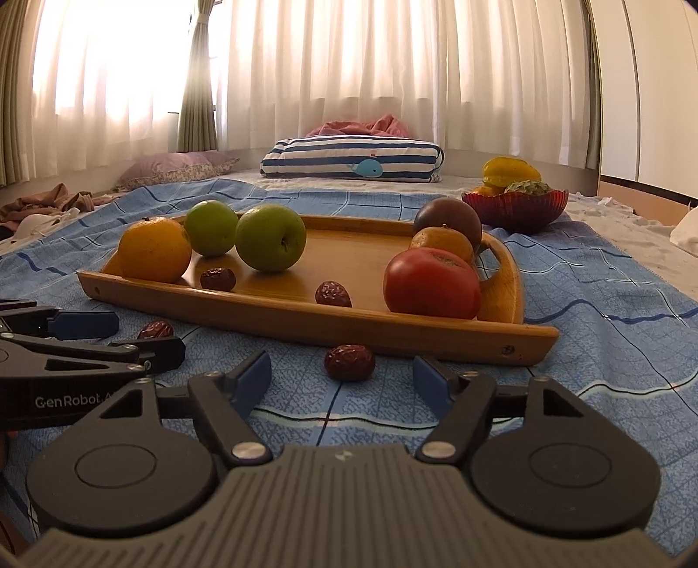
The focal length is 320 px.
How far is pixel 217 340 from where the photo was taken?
0.188 metres

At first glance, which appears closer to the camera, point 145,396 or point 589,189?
point 145,396

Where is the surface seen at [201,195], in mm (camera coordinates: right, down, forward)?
(-299, -171, 620)

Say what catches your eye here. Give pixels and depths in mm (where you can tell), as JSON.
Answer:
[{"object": "striped whale pillow", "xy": [353, 159], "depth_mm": 1135}, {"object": "purple pillow", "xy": [174, 168], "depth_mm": 1268}, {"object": "wooden tray", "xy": [436, 341], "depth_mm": 170}, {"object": "red glass bowl", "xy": [515, 209]}, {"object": "red tomato", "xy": [431, 284], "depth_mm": 184}]

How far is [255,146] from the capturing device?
1.723m

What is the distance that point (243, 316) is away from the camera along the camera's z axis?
0.192 meters

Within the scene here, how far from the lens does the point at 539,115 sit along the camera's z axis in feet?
4.363

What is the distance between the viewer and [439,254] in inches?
7.88

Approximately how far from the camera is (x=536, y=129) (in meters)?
1.365

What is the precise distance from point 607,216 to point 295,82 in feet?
5.272

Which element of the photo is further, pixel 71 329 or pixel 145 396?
pixel 71 329

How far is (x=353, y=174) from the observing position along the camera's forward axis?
1.155m

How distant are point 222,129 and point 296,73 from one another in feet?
1.797

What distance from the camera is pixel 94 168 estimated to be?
3.576 ft

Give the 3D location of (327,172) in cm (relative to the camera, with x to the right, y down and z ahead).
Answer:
(-6.4, -39.4, 117.5)

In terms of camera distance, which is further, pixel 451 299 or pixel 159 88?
pixel 159 88

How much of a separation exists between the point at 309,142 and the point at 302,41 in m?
0.803

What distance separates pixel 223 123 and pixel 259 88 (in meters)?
0.301
